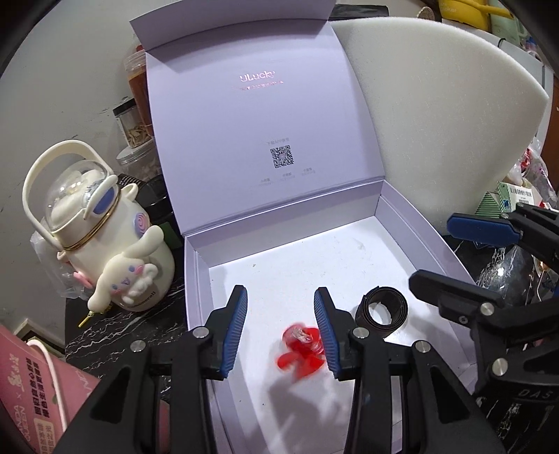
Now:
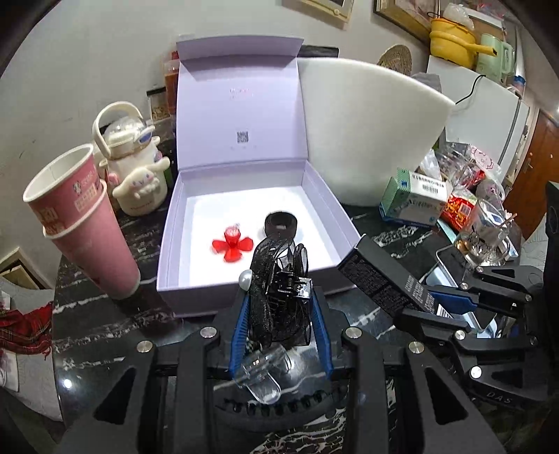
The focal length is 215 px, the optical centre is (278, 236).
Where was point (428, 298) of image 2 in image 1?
moved
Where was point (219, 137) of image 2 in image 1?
[239, 163]
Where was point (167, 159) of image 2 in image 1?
[155, 228]
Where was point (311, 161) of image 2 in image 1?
[389, 179]
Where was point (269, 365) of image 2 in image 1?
out of view
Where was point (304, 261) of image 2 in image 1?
moved
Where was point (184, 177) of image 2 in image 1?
[196, 243]
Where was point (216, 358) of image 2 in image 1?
on the gripper
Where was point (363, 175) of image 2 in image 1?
[460, 195]
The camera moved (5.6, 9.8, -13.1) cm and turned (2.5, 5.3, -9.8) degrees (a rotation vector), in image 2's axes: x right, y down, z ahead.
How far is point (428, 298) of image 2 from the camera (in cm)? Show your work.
Match in image 1: it moved, so can't triangulate
Depth ~ 11.3 cm
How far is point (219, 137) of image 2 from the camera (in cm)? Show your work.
Match in image 1: (239, 163)
Lens distortion: too large to triangulate
Depth ~ 31.6 cm
